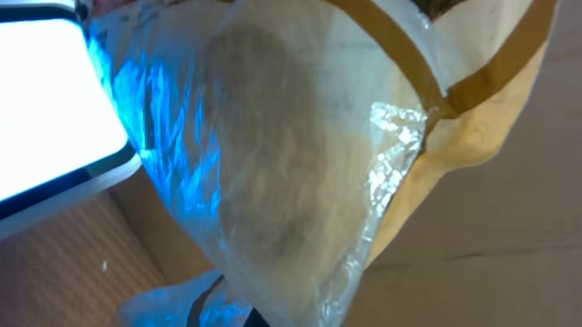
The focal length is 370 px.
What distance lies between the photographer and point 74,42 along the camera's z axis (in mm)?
165

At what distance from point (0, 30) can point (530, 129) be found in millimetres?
258

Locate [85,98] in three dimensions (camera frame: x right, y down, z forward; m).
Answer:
(-0.092, -0.029, 0.167)

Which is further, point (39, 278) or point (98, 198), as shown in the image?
point (98, 198)

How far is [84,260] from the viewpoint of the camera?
24.2 centimetres

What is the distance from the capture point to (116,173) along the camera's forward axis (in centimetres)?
18.1

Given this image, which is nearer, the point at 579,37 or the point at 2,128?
the point at 2,128

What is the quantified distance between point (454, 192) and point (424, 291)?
9.4 centimetres

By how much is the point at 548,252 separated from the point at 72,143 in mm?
291

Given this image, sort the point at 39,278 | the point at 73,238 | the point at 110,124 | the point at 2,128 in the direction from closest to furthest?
the point at 2,128, the point at 110,124, the point at 39,278, the point at 73,238

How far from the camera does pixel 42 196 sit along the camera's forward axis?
0.15m

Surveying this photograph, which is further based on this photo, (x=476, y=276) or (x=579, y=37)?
(x=476, y=276)

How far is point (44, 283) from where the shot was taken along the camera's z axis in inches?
8.44

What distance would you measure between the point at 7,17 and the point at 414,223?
0.797ft

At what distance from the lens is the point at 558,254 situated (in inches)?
9.42

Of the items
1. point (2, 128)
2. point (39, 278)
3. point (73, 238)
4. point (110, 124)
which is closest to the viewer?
point (2, 128)

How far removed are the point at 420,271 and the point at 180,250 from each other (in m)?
0.20

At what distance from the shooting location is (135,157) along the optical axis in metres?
0.19

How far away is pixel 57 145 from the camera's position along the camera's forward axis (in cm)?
15.5

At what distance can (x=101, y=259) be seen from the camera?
254 mm

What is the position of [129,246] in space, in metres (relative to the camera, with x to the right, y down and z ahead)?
(-0.123, 0.064, 0.280)

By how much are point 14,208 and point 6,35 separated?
0.218 ft

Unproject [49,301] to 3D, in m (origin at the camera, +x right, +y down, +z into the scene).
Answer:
(-0.141, 0.081, 0.215)
